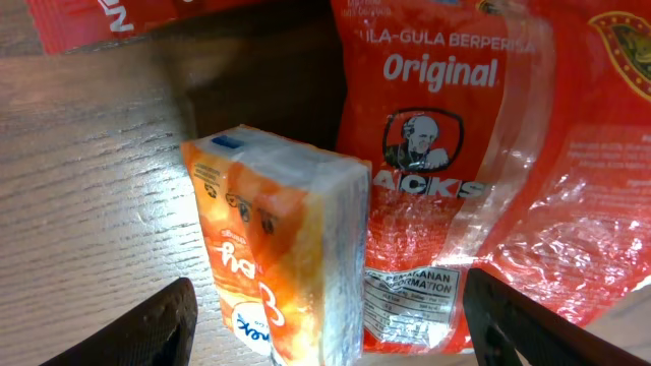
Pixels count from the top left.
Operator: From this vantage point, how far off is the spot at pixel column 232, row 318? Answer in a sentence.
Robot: The z-distance from the camera to the spot at pixel column 232, row 318 is 10.2 centimetres.
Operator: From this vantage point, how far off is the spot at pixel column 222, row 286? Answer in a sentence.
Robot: The z-distance from the camera to the spot at pixel column 222, row 286 is 9.5 centimetres.
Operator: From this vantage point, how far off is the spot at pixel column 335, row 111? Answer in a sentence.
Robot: The z-distance from the camera to the spot at pixel column 335, row 111 is 11.2 centimetres.
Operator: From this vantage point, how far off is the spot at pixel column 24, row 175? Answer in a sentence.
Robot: The z-distance from the camera to the spot at pixel column 24, row 175 is 10.4 centimetres.
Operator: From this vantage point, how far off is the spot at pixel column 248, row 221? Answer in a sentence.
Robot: The z-distance from the camera to the spot at pixel column 248, row 221 is 7.2 centimetres.
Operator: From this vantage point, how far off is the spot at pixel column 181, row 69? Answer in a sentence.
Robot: The z-distance from the camera to the spot at pixel column 181, row 69 is 9.8 centimetres.
